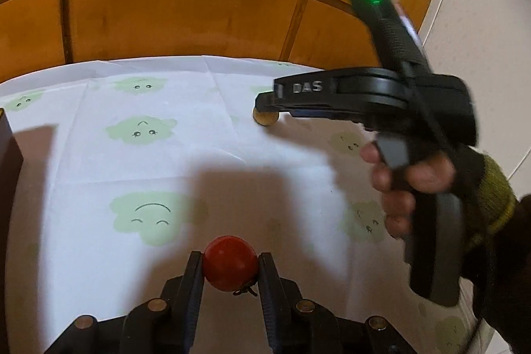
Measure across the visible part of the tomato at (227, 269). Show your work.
Real size ≈ 2.8 cm
Endpoints: (221, 291), (238, 237)
Size in the image = √((238 − 221)² + (291 − 237)²) = 57 px
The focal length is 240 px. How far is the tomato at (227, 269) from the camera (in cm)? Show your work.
Depth = focal length × real size / size in the image = 240 × 2.8 / 57 = 11.8 cm
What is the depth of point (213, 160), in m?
0.210
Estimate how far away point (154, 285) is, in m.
0.133
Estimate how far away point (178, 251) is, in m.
0.151
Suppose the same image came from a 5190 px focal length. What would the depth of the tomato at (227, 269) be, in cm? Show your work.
Depth = focal length × real size / size in the image = 5190 × 2.8 / 57 = 254.9 cm
